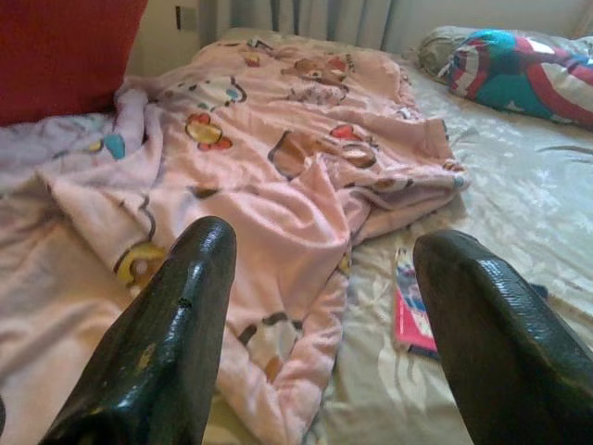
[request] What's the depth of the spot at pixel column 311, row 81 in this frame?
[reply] 99.3 centimeters.
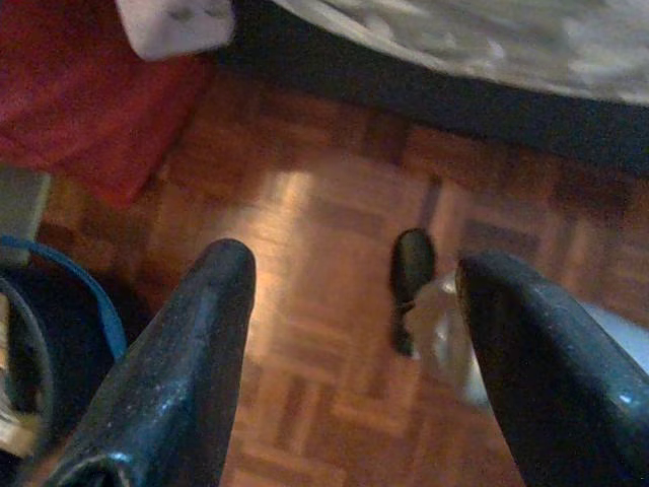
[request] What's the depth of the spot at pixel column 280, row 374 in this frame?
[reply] 67.1 centimeters.
